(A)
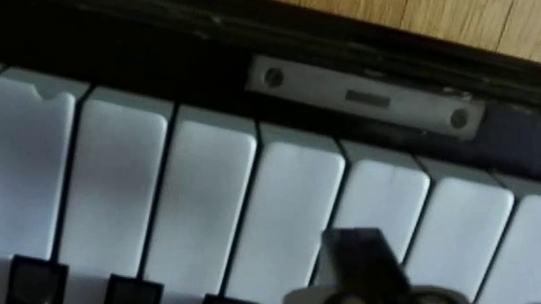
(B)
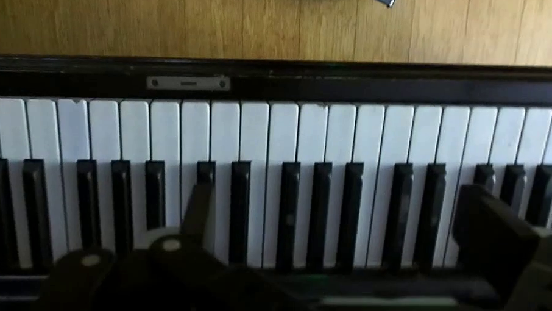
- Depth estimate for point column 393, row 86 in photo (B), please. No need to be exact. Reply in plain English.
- The camera sees point column 393, row 86 in photo (B) at a depth of 0.37 m.
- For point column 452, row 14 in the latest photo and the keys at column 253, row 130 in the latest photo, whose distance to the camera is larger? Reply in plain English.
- Between point column 452, row 14 in the latest photo and the keys at column 253, row 130 in the latest photo, the more distant from the lens is point column 452, row 14 in the latest photo.
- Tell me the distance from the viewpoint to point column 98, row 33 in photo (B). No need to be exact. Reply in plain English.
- Seen from the camera, point column 98, row 33 in photo (B) lies at a depth of 0.99 m.
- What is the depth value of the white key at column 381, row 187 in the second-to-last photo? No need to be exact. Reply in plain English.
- Relative to the camera, the white key at column 381, row 187 in the second-to-last photo sits at a depth of 0.18 m.
